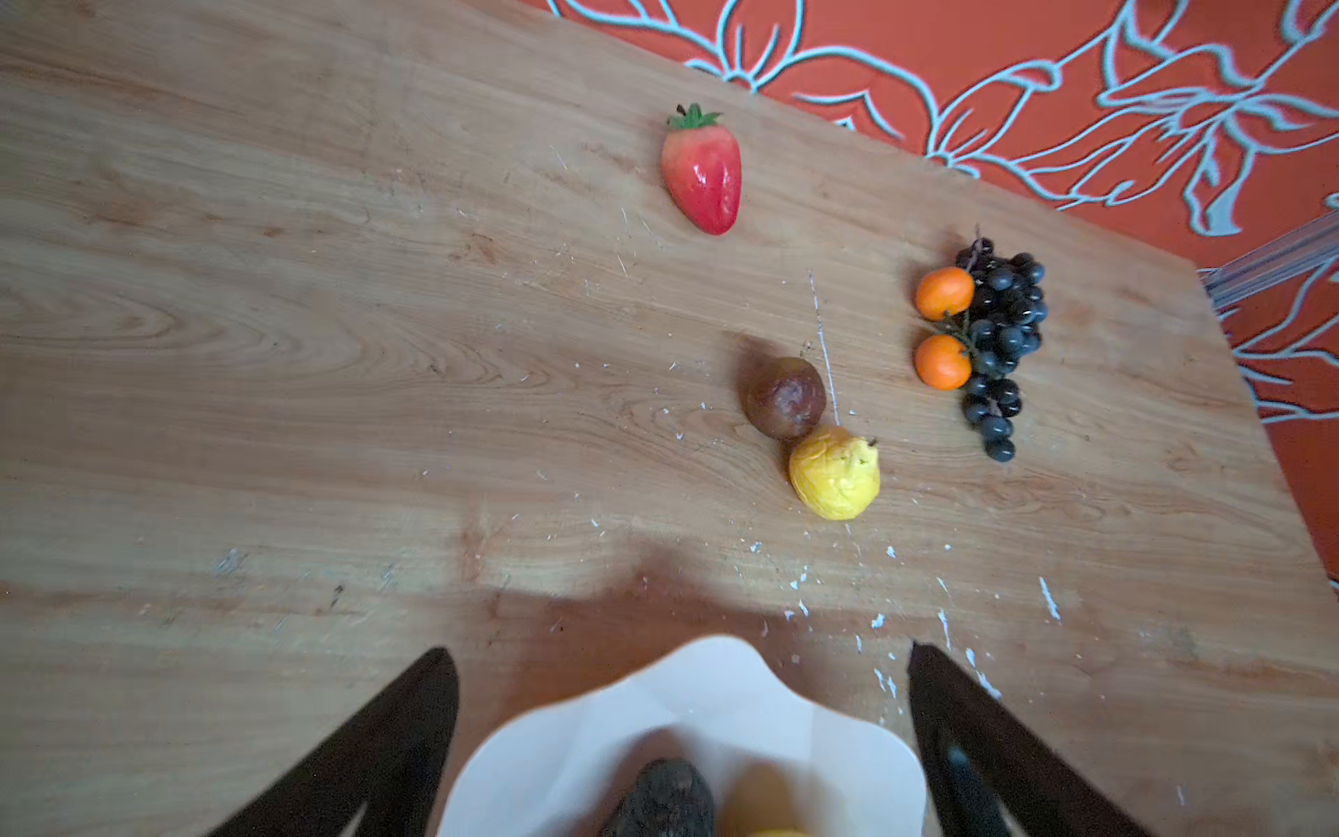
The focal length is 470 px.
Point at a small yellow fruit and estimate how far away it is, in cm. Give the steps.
Position in the image: (834, 460)
Opposite edges: (804, 503), (867, 440)
Apparent size = sqrt((867 - 804)**2 + (503 - 440)**2) = 89 px
Actual size ~ 5.3 cm
Depth = focal length * actual size / apparent size = 470 * 5.3 / 89 = 28.0 cm
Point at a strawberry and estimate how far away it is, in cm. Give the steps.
Position in the image: (699, 155)
Opposite edges: (661, 167), (740, 170)
Apparent size = sqrt((740 - 661)**2 + (170 - 167)**2) = 79 px
Actual size ~ 5.9 cm
Depth = focal length * actual size / apparent size = 470 * 5.9 / 79 = 35.1 cm
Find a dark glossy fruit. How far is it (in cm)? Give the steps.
Position in the image: (788, 396)
Opposite edges: (766, 434), (807, 362)
Apparent size = sqrt((807 - 766)**2 + (434 - 362)**2) = 83 px
Actual size ~ 5.0 cm
Depth = focal length * actual size / apparent size = 470 * 5.0 / 83 = 28.3 cm
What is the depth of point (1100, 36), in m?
0.399
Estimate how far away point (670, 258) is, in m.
0.357
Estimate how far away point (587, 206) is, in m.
0.350
